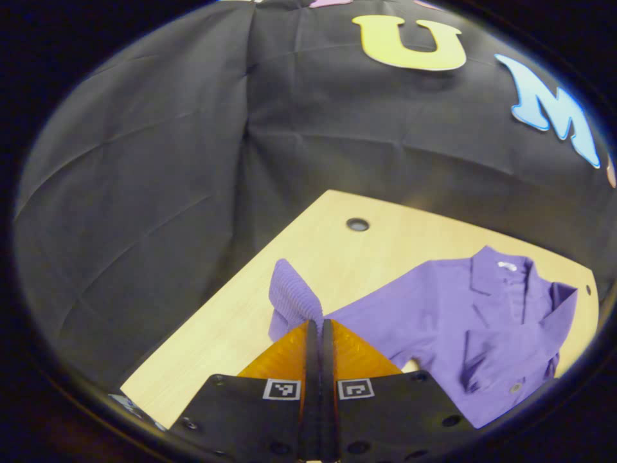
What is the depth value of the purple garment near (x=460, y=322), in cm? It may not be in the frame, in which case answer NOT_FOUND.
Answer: 22.0 centimetres
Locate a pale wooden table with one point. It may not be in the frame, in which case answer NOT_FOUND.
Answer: (x=319, y=257)
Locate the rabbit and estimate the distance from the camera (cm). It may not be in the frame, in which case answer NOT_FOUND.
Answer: NOT_FOUND
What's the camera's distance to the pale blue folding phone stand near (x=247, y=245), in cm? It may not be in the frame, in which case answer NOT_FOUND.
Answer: NOT_FOUND
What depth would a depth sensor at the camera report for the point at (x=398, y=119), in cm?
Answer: 45.6 centimetres
